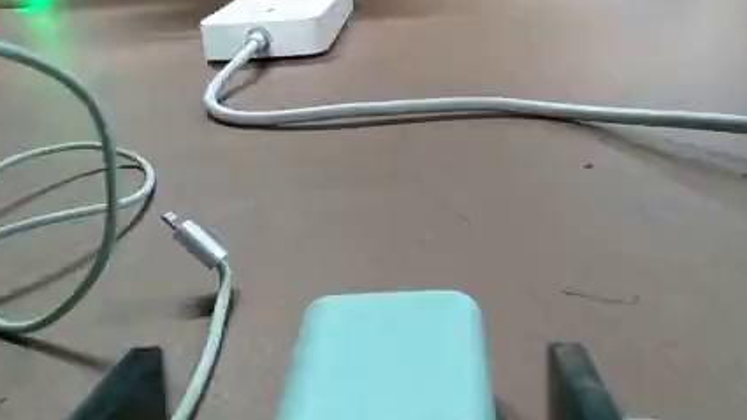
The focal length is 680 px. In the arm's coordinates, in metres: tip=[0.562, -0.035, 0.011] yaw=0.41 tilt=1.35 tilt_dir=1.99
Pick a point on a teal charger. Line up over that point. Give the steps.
Teal charger: at (382, 382)
Going straight down, the gripper lands at: (362, 353)
Offset right in the image ≈ 0.006 m
Offset up in the image ≈ -0.026 m
Image right, in the arm's axes = (cos(yaw), sin(yaw)) = (cos(0.41), sin(0.41)) = (0.917, 0.399)
Image up, in the arm's axes = (-sin(yaw), cos(yaw)) = (-0.399, 0.917)
Move = offset right · image right + offset up · image up = 0.006 · (0.917, 0.399) + (-0.026) · (-0.399, 0.917) = (0.016, -0.021) m
New position = tip + move = (0.562, -0.035) + (0.016, -0.021) = (0.578, -0.056) m
Length of the move = √(0.016² + (-0.021)²) = 0.026 m
Already lined up (within 0.02 m)? 0.026 ≥ 0.02, so no
